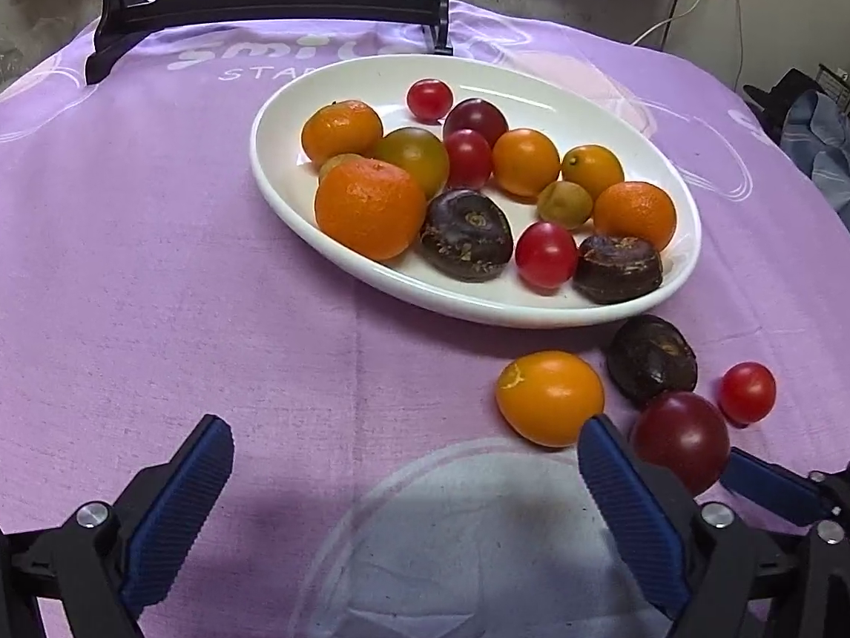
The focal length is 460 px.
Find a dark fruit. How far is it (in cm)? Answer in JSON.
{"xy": [466, 236], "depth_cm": 18.8}
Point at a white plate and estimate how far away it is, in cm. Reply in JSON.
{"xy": [528, 102], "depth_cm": 31.2}
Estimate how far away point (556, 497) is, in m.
0.15
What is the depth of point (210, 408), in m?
0.15
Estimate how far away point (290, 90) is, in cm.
25.2
